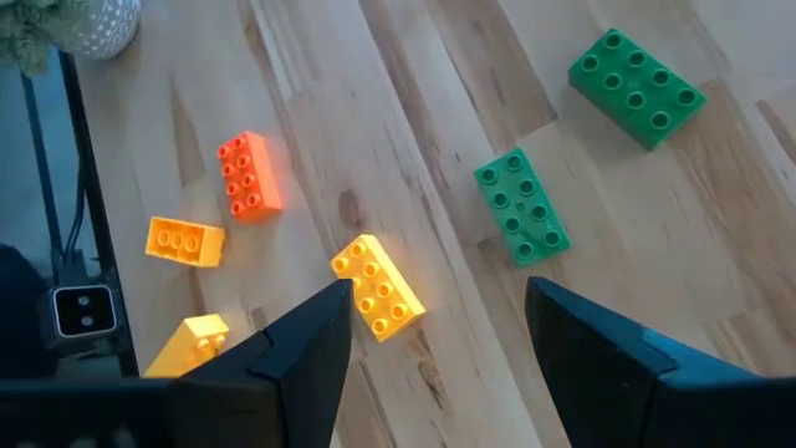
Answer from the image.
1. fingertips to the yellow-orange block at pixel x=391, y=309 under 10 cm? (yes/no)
No.
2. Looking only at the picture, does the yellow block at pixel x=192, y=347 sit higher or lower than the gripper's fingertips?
Lower.
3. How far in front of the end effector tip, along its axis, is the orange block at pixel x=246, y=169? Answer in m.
0.209 m.
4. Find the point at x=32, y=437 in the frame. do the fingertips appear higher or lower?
Higher.
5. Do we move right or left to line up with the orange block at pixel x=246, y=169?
Left.
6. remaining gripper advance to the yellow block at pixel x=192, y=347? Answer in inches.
6.1 in.
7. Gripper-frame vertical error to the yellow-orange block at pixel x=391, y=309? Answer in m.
Down 0.083 m.
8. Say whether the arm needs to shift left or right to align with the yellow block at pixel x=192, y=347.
Left.
